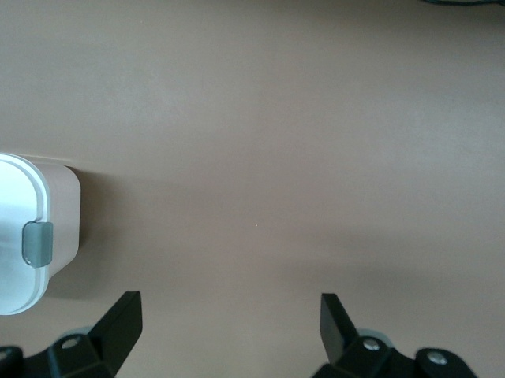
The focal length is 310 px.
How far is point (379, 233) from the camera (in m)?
0.591
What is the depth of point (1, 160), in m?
0.414
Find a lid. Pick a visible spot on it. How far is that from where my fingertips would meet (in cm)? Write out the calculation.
Where the fingertips would meet: at (234, 301), depth ≈ 16.4 cm
Lid: at (25, 224), depth ≈ 42.2 cm
Forward = object depth - fingertip depth = 42.2 - 16.4 = 25.8 cm
Right of the fingertips ≈ -30.9 cm
Down from the fingertips ≈ -1.1 cm
Total distance = √(forward² + right² + down²) = √(25.8² + (-30.9)² + (-1.1)²) = 40.3 cm
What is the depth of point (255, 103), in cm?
55.6
